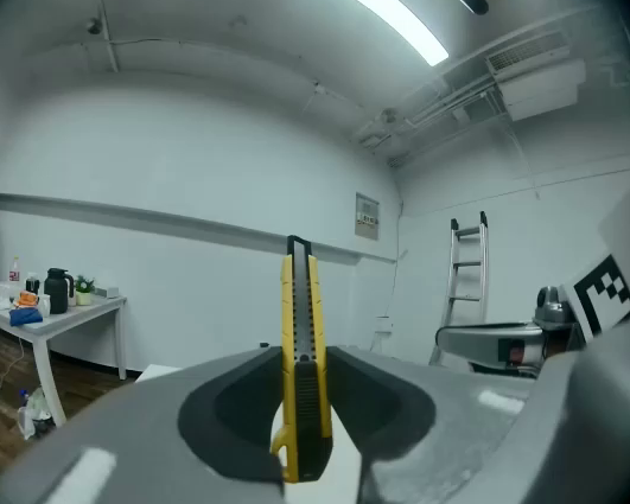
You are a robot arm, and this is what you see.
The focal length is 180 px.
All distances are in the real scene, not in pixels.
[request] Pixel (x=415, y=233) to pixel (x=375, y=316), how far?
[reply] approximately 4.0ft
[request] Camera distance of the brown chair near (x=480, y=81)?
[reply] not in this picture
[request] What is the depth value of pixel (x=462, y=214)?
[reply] approximately 5.8ft
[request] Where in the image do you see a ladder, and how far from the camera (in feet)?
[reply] (x=464, y=276), 5.5ft
